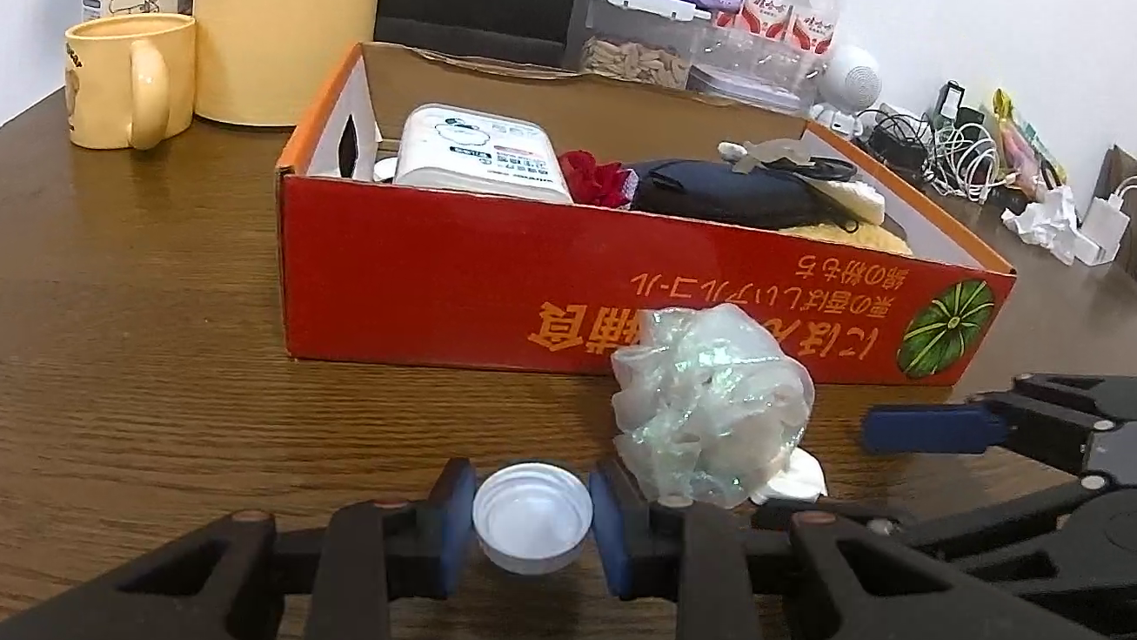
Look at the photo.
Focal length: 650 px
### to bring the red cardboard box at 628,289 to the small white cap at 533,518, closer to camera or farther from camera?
Closer

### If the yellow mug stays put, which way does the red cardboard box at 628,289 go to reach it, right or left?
Left

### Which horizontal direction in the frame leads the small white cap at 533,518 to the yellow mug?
Left

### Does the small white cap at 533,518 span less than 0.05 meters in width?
Yes

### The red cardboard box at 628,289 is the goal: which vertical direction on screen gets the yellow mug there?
Down

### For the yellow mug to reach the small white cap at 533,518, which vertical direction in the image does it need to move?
Down

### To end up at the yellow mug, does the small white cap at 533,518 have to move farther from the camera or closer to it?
Farther

